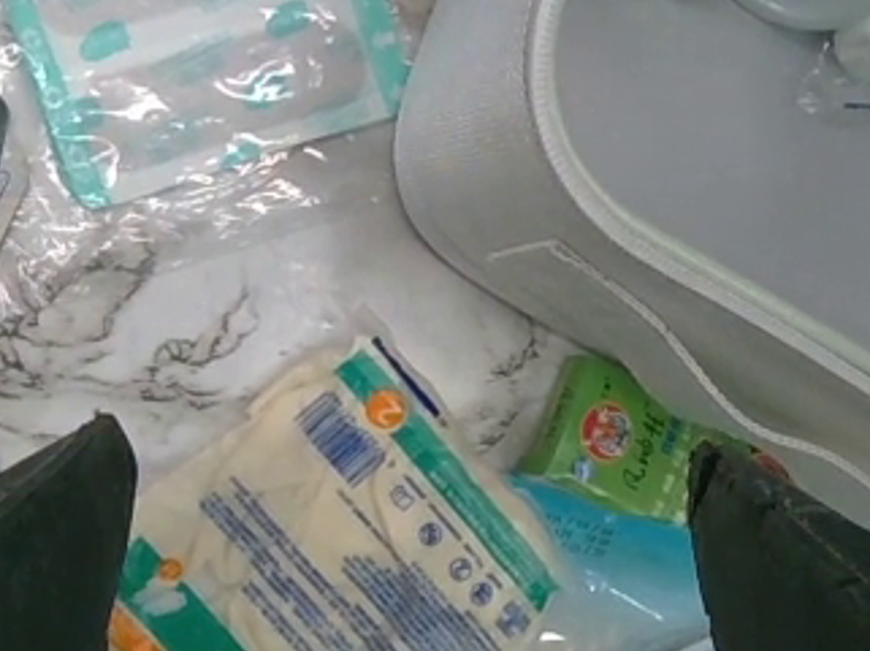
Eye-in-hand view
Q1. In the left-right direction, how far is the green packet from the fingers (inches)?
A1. 2 inches to the right.

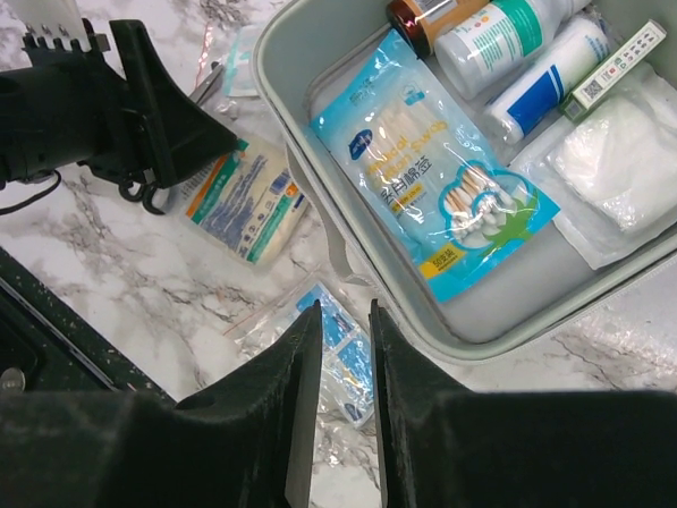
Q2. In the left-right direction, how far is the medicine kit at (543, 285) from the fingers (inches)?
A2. 5 inches to the right.

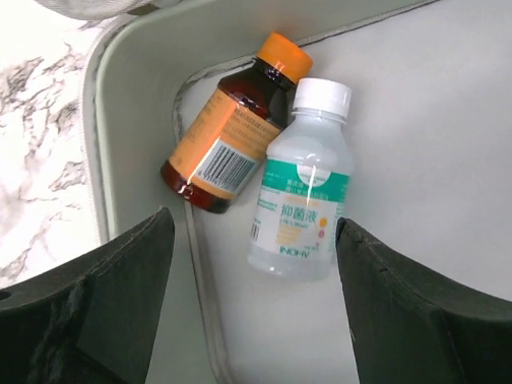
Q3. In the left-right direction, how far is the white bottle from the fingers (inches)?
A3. 1 inch to the right.

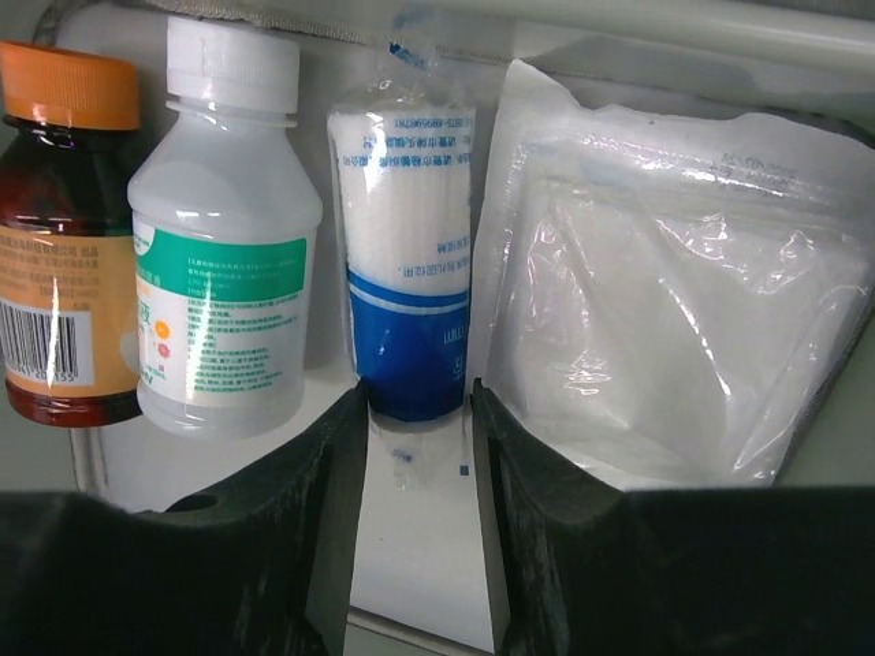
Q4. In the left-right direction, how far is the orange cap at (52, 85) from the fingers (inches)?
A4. 3 inches to the left.

